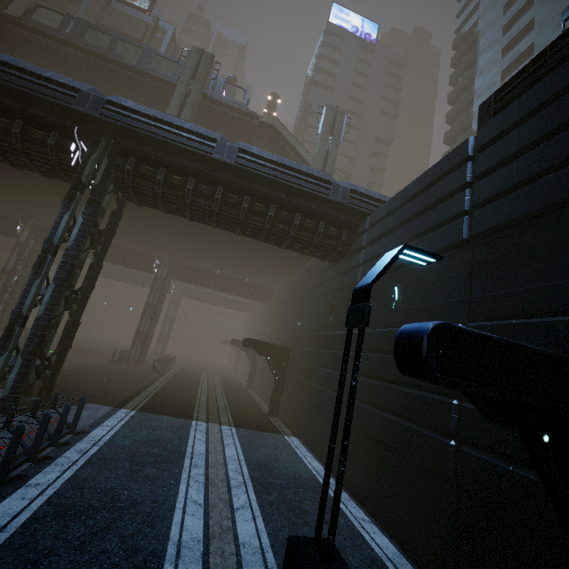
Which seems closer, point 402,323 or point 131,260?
point 402,323

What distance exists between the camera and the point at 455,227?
8398 mm

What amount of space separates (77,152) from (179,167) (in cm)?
454

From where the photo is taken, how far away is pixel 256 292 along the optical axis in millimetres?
33531

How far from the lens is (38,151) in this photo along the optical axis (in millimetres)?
12453

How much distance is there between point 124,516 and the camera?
6387 millimetres

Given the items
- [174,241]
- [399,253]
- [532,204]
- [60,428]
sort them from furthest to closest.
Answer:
[174,241]
[60,428]
[532,204]
[399,253]

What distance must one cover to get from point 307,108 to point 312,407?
49.5 meters

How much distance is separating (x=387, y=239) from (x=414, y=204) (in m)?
1.80

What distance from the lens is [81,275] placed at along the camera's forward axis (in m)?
43.0

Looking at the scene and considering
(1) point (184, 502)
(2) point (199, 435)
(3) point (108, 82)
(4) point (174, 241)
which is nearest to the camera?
(1) point (184, 502)

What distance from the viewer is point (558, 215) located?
234 inches

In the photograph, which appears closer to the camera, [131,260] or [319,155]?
[319,155]

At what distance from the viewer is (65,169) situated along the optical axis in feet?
43.1

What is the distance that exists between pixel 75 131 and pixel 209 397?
18.2m

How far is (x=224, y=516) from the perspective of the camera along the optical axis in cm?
718

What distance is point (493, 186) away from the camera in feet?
24.5

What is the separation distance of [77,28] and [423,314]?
38479mm

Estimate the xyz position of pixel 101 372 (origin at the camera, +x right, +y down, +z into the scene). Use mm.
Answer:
(-14259, 6904, 22203)

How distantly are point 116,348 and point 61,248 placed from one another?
65.9 feet

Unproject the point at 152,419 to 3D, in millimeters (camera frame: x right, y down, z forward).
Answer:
(-6334, 6462, 13648)

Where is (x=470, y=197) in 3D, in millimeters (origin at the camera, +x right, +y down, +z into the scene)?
(5417, -2521, 8273)

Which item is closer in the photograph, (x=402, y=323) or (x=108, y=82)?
(x=402, y=323)
